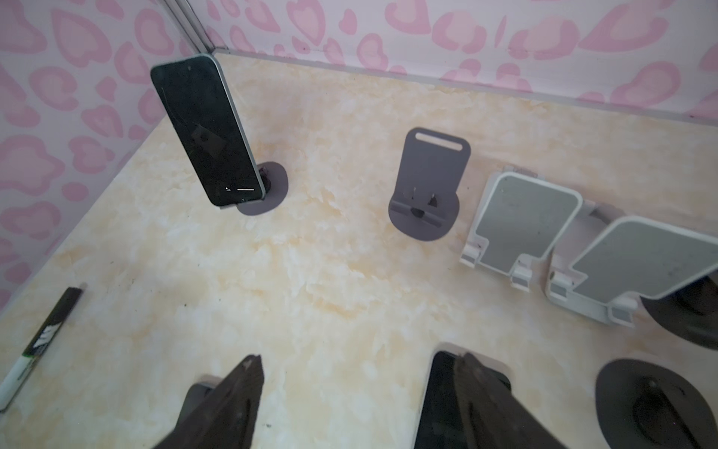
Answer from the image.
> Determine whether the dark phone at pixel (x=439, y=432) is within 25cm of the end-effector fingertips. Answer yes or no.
Yes.
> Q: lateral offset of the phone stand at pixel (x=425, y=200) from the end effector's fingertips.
6.9cm to the right.
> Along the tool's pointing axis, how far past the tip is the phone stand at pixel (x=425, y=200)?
18.1cm.
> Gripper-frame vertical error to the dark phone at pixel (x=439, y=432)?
16.5cm down.
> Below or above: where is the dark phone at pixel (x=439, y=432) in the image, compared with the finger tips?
Below.
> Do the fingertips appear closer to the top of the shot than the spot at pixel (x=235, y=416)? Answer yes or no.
Yes.
